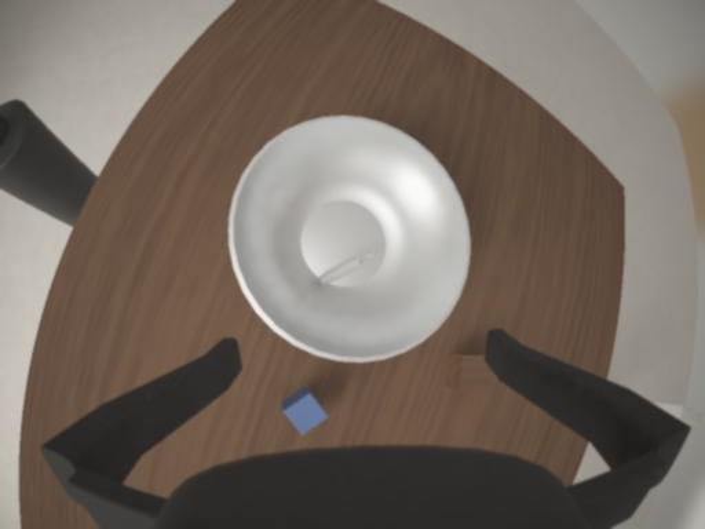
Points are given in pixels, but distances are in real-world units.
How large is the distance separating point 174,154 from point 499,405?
40.1 centimetres

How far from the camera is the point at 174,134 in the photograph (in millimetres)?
244

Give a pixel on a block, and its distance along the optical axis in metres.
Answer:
[303,409], 0.224 metres

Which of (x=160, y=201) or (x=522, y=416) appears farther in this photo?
(x=522, y=416)

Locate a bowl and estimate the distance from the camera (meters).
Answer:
[342,216], 0.275 meters

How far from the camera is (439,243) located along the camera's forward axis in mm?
272

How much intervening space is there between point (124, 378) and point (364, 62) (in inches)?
15.10

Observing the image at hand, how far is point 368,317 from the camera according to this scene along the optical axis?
25.9 cm

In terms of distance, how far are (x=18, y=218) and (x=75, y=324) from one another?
4.156 feet

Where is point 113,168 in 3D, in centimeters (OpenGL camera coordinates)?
(-21.0, 8.4, -22.4)

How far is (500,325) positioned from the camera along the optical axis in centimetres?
31.4

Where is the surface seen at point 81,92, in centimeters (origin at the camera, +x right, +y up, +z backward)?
(-116.4, 73.8, -92.0)

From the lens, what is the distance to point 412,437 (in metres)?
0.271

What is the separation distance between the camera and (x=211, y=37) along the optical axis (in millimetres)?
264

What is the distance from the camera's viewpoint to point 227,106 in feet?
0.858

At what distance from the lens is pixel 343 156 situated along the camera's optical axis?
0.869 ft

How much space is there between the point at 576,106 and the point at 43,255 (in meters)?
3.199

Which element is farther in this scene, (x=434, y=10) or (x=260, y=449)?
(x=434, y=10)

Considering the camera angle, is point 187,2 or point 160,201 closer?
point 160,201
